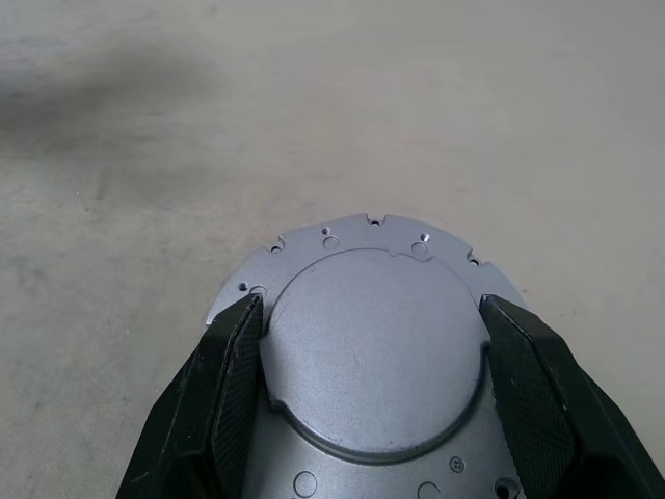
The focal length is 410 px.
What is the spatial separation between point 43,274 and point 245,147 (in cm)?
9.3

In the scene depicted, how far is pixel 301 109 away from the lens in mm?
203

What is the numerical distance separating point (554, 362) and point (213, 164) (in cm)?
14.8

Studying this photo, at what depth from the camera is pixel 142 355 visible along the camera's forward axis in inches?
4.86

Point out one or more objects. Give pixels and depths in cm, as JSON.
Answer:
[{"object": "lid", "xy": [373, 358], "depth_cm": 9.3}]

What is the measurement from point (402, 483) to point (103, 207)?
0.146 metres

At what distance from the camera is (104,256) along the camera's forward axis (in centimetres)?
14.6

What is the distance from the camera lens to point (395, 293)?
103 millimetres

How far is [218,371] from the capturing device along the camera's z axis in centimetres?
7.2

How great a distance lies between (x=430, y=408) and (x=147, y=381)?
0.269ft

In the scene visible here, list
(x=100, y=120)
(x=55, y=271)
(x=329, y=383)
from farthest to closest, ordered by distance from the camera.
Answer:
1. (x=100, y=120)
2. (x=55, y=271)
3. (x=329, y=383)

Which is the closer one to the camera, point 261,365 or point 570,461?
point 570,461

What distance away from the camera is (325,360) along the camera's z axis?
9.3cm

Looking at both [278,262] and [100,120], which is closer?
[278,262]

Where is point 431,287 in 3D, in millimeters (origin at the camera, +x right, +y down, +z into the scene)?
(27, 10, 105)

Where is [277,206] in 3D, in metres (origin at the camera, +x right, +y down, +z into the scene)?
(-0.020, -0.016, 0.162)

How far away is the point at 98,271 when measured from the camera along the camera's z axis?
14.2cm

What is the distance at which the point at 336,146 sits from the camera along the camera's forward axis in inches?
7.35
